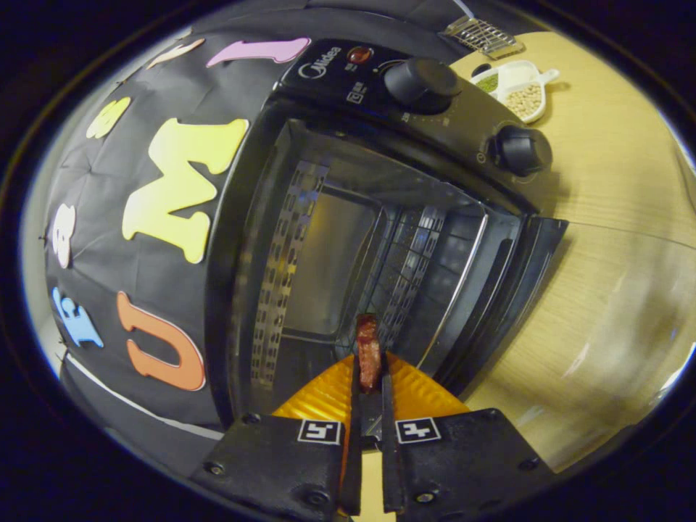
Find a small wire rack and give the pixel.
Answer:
(481,35)

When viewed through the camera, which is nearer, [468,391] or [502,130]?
[502,130]

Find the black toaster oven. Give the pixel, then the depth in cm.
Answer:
(409, 94), 7.5 cm

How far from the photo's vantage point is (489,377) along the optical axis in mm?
143

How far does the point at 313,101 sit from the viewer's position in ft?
0.257

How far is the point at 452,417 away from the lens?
5.7 centimetres

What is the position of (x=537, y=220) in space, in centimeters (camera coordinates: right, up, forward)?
(12.3, 3.2, 11.3)

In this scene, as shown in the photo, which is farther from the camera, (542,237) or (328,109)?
(542,237)

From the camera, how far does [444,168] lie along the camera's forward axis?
0.108 meters

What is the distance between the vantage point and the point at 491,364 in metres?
0.147

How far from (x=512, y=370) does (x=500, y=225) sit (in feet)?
0.418

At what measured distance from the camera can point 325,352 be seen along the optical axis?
0.303 metres

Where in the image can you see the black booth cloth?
(140, 238)

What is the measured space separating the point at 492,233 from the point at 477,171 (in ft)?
0.191

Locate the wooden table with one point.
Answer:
[626,217]

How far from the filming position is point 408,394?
0.278 feet

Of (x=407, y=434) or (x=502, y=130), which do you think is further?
(x=502, y=130)

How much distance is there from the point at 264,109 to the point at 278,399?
0.255 m

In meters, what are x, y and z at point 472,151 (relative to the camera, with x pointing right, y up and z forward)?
(0.062, 0.065, 0.094)

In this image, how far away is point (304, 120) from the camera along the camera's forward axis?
0.088 meters

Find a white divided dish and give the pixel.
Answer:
(520, 86)
